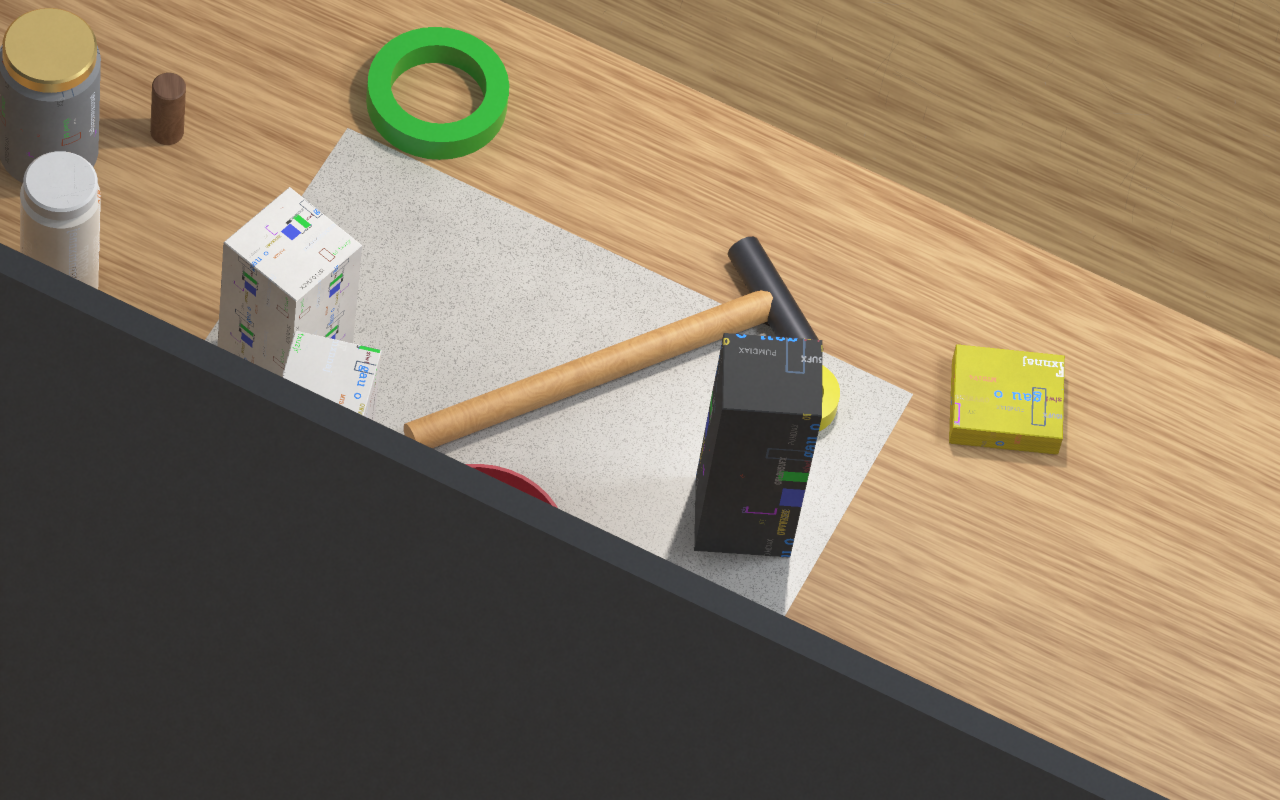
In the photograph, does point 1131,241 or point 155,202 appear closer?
point 155,202

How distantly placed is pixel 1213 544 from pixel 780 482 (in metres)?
0.363

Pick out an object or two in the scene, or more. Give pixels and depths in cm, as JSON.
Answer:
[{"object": "jar", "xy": [62, 215], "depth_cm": 425.2}]

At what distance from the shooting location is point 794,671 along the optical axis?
3.598 m

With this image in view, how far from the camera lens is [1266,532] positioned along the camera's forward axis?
436.8 centimetres

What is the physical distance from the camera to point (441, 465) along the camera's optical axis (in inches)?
142.87

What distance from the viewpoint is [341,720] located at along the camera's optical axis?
3.927 meters

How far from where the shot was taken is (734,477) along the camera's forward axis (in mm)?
4220

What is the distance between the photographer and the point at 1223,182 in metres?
5.326

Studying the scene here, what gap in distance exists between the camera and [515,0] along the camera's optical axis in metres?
5.363

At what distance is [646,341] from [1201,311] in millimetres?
1007

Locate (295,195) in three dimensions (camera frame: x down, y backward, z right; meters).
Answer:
(-0.152, -4.236, -0.256)

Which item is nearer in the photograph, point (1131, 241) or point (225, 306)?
point (225, 306)

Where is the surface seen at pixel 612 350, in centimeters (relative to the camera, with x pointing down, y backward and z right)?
(-3.8, -437.1, -2.1)

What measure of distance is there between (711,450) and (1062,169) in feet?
3.882

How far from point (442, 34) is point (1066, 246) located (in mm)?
943

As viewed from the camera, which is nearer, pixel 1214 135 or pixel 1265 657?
pixel 1265 657

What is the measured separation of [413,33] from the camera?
4517 millimetres
